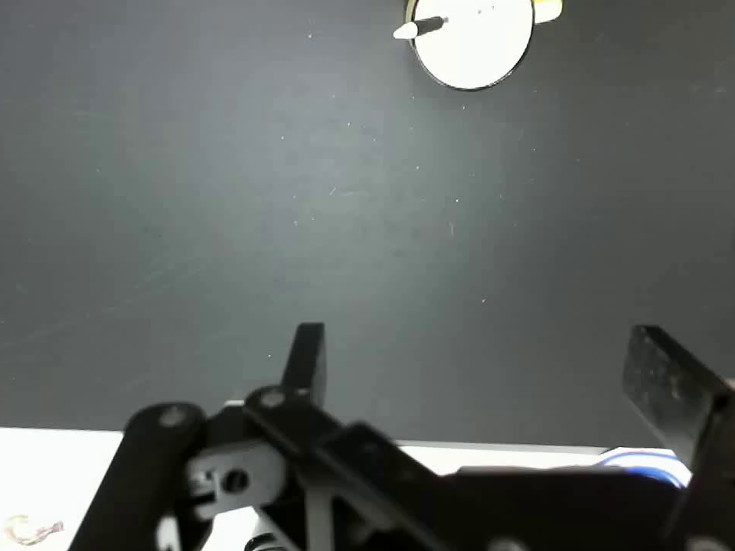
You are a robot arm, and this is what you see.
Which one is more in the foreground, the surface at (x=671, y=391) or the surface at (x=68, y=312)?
the surface at (x=671, y=391)
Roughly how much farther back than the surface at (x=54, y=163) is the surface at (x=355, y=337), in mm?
122 mm
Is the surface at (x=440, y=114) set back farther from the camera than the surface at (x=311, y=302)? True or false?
false
